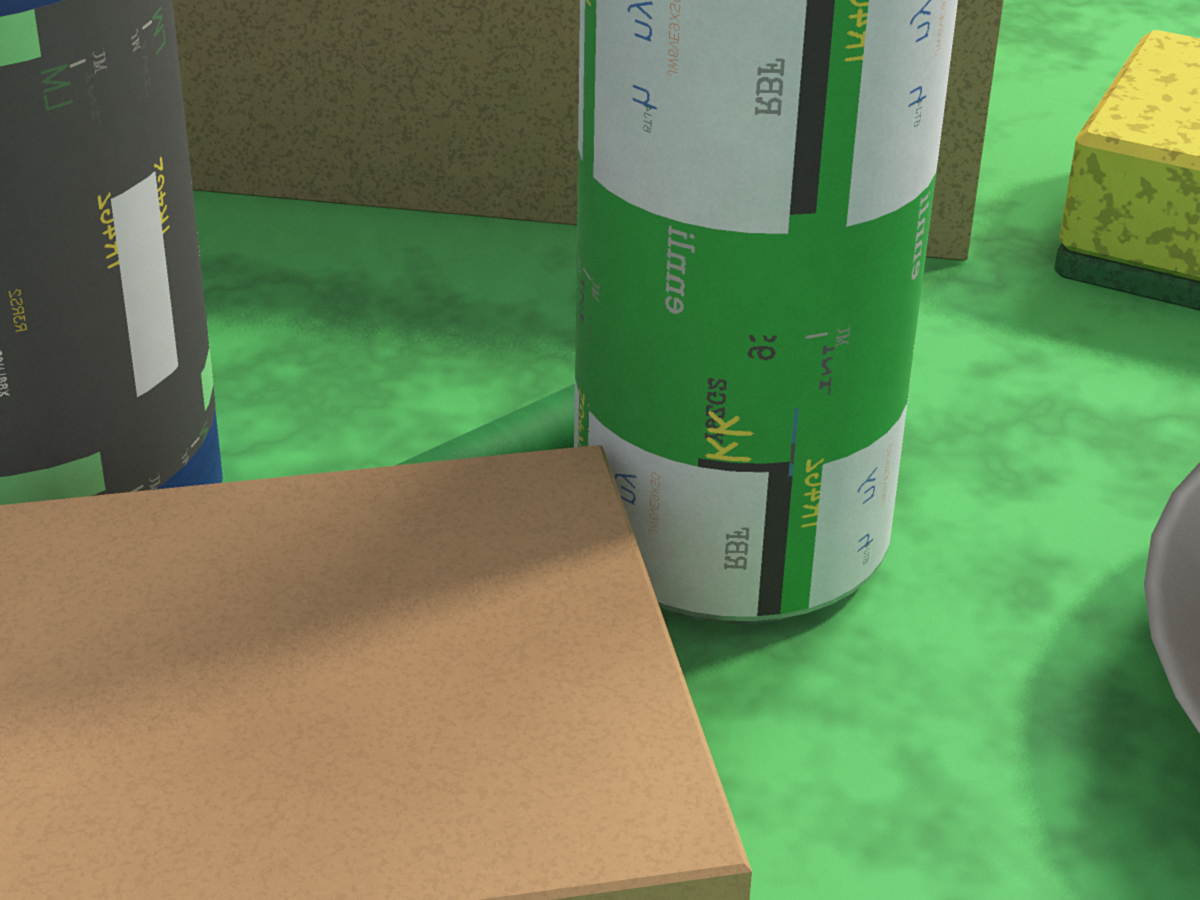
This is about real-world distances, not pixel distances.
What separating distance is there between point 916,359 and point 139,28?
167mm

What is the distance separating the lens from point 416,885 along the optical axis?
243 millimetres

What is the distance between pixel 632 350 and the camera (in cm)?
30.4

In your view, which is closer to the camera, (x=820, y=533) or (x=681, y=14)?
(x=681, y=14)

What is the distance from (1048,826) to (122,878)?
0.131m

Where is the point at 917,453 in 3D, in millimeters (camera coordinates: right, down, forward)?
(57, 1, 370)

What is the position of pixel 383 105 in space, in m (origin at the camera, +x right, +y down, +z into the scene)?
(-0.045, -0.071, 0.425)

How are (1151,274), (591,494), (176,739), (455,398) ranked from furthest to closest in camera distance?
(1151,274) > (455,398) > (591,494) > (176,739)

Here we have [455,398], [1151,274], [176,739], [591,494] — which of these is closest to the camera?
[176,739]

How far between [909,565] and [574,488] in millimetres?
67

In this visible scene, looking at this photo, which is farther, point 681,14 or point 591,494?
point 591,494

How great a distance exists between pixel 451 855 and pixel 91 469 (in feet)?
0.346

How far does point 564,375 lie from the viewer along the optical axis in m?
0.388

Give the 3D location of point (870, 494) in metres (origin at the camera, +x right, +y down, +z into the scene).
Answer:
(0.042, 0.007, 0.321)

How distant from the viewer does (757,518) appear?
0.312 metres

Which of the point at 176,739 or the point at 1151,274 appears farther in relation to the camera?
the point at 1151,274

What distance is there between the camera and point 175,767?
25.8 centimetres

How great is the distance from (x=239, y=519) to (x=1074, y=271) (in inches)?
7.70

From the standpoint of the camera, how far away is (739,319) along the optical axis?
0.292m

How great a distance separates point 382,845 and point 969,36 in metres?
0.219

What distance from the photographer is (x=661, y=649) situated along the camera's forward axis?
0.278 metres

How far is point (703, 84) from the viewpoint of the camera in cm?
27.3

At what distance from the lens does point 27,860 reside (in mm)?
245
